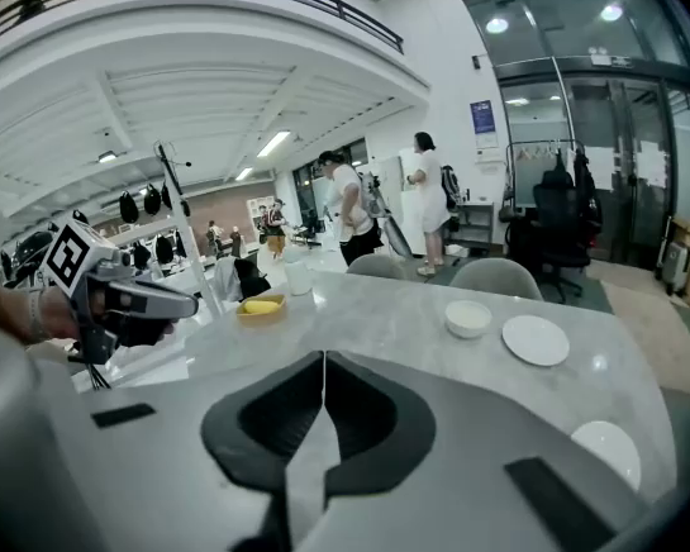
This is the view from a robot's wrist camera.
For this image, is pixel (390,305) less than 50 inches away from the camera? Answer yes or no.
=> yes
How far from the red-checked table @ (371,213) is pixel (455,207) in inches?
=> no red-checked table in view
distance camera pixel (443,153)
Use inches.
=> roughly 95.3 inches
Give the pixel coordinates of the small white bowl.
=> (470,317)
